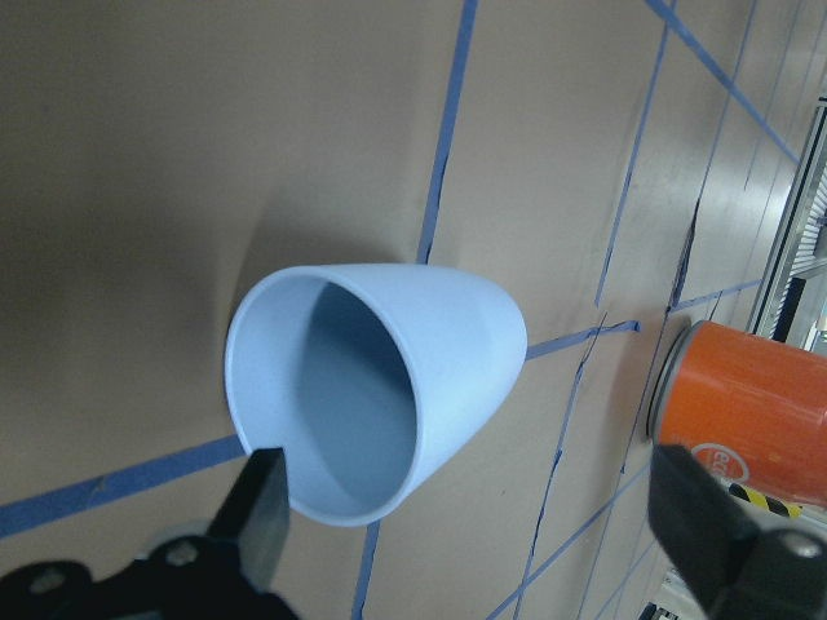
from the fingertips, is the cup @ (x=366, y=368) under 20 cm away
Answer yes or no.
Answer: Yes.
